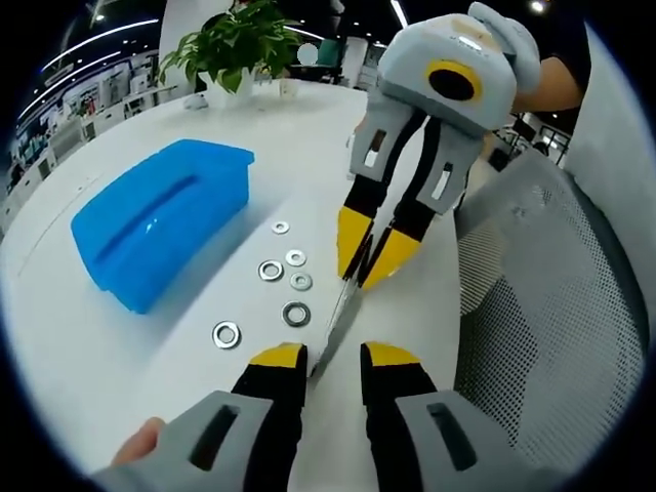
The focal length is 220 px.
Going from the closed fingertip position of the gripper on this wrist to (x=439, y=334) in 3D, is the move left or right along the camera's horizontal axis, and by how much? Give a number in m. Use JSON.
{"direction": "right", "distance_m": 0.080}

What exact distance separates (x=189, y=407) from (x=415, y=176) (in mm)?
209

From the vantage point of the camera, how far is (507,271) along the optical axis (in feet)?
0.59

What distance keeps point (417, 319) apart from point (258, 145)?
0.34 metres

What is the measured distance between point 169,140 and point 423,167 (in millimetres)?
460

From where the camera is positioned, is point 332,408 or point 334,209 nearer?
point 332,408

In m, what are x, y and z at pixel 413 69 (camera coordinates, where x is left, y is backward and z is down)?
(-0.039, -0.072, -0.085)

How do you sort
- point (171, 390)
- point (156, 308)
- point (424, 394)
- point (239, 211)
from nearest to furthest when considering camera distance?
point (424, 394), point (171, 390), point (156, 308), point (239, 211)

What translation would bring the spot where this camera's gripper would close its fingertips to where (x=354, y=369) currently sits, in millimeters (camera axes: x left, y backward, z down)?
(-10, -5, 18)

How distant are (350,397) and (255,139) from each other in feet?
1.26

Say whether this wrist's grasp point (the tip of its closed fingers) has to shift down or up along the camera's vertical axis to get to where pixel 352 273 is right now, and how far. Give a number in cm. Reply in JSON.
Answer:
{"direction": "up", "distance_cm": 4.1}

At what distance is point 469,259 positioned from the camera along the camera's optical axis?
243 millimetres

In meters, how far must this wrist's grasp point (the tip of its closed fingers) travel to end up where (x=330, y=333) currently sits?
0.02

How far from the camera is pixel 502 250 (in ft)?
0.66

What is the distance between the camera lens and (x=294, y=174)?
0.863 ft

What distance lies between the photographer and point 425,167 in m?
0.13

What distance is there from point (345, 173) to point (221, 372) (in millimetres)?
270

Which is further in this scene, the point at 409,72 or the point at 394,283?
the point at 394,283

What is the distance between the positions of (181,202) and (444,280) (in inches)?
8.93

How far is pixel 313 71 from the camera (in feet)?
4.60

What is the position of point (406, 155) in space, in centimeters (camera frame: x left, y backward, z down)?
(-15.2, -39.9, -19.0)

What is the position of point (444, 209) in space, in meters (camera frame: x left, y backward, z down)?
(-0.070, -0.121, -0.024)

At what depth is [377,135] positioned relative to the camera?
123mm

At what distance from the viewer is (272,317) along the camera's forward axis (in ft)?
0.45

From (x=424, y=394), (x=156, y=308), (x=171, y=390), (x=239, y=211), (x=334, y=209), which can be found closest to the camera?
(x=424, y=394)

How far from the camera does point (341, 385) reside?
0.11 meters

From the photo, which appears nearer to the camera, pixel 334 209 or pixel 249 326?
pixel 249 326
